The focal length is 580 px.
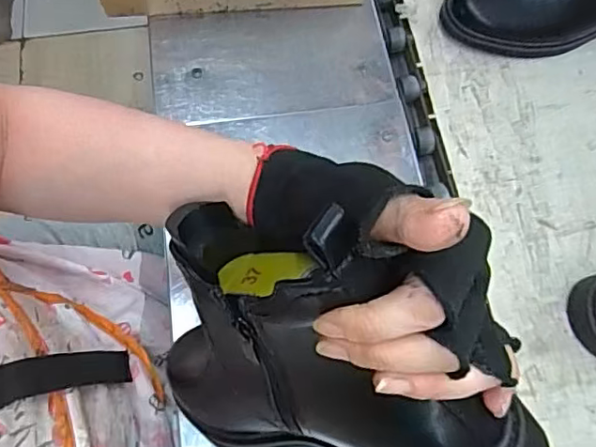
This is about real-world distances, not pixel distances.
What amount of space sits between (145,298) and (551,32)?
46.6 centimetres

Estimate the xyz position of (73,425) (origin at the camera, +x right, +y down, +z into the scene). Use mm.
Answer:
(-138, 120, 351)

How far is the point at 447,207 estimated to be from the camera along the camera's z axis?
0.19 meters

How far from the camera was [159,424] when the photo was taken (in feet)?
1.55

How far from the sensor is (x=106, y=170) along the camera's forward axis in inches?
11.93

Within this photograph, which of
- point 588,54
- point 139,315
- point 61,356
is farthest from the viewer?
point 588,54

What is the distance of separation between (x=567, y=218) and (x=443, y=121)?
0.13m

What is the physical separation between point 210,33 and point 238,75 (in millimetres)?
55

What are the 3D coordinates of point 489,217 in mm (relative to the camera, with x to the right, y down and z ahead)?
(165, -11, 557)

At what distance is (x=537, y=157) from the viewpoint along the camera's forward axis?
1.903 ft

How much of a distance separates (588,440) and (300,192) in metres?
0.38

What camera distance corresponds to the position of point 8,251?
420 mm

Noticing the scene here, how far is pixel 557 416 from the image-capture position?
0.53m

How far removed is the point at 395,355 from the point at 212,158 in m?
0.13

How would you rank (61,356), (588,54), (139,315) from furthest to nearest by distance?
(588,54) > (139,315) > (61,356)

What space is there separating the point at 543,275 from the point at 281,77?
28.7cm

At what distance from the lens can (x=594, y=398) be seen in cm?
53.3

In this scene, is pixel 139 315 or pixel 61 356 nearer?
pixel 61 356

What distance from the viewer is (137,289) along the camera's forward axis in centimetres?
50.2

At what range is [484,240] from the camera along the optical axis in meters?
0.25

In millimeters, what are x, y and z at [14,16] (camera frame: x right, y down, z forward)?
(-752, -546, 1366)
